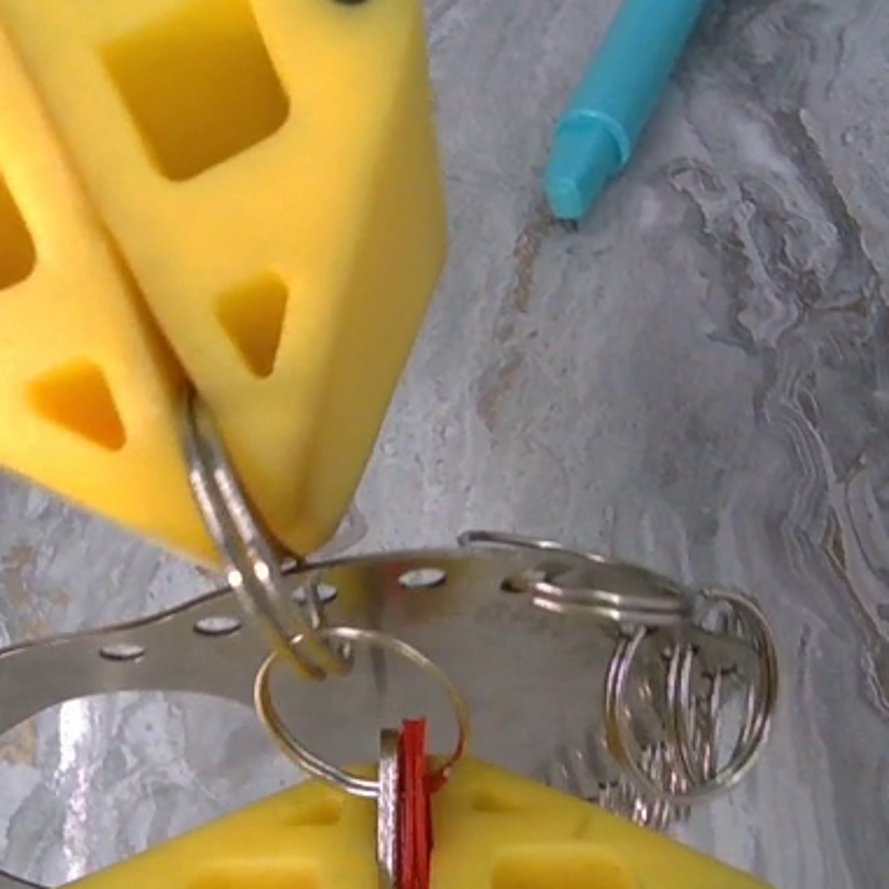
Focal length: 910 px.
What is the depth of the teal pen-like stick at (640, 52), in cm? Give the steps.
Physical span ≈ 3.1 cm
Edge pixels: (604, 36), (672, 67)
Span in the image = √((672 − 604)² + (67 − 36)²) = 75 px
Depth = focal length × physical span ÷ span in the image = 910 × 3.1 ÷ 75 = 37.6 cm
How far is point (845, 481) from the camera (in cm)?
28.9
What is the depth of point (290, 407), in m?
0.061
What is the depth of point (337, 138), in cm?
5.9
